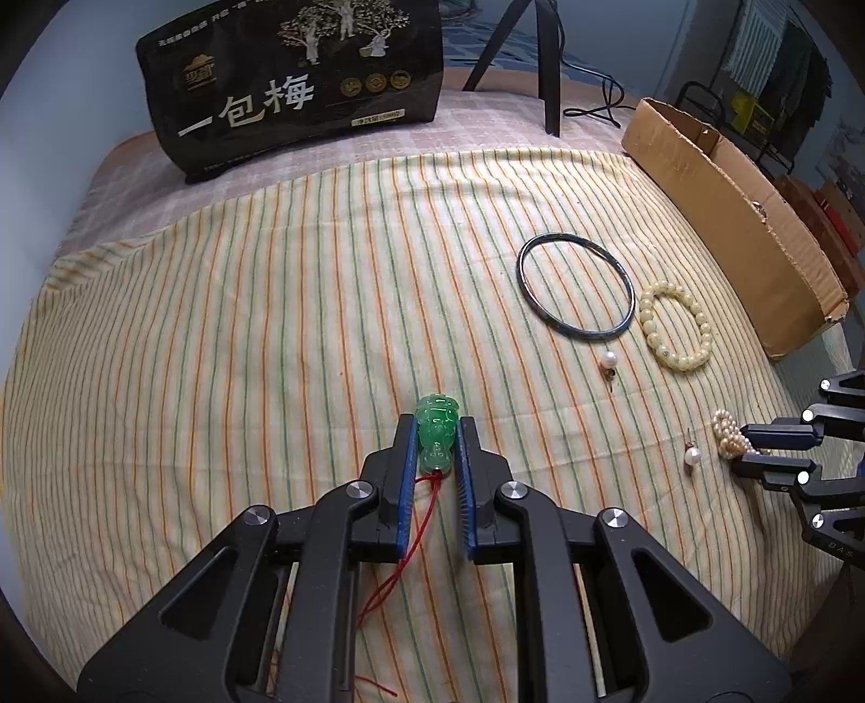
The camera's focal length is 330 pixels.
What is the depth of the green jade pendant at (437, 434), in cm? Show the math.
Actual size ~ 2.9 cm
Edge pixels: (437, 393), (437, 469)
Size in pixels = 469 - 393 = 76 px
Depth = focal length * actual size / size in pixels = 330 * 2.9 / 76 = 12.6 cm
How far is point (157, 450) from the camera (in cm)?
10.6
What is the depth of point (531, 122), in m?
0.270
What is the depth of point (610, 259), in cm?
17.5
